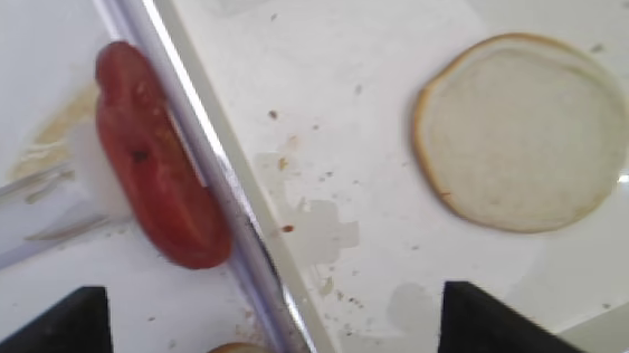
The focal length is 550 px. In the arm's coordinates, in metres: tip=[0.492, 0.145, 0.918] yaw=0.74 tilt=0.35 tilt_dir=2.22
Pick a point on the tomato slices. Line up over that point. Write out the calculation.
Tomato slices: at (158, 173)
Where the gripper would land: (262, 250)
Offset right in the picture ≈ -0.038 m
Offset up in the picture ≈ 0.035 m
Picture right, in the arm's axes = (cos(yaw), sin(yaw)) = (cos(0.74), sin(0.74)) = (0.738, 0.674)
Picture up, in the arm's axes = (-sin(yaw), cos(yaw)) = (-0.674, 0.738)
Move = offset right * picture right + offset up * picture up = -0.038 * (0.738, 0.674) + 0.035 * (-0.674, 0.738) = (-0.052, 0.000) m
New position = tip + move = (0.492, 0.145) + (-0.052, 0.000) = (0.440, 0.145) m
Length of the move = sqrt((-0.052)^2 + 0.000^2) = 0.052 m
Already lined up (within 0.02 m)? 0.052 >= 0.02, so no
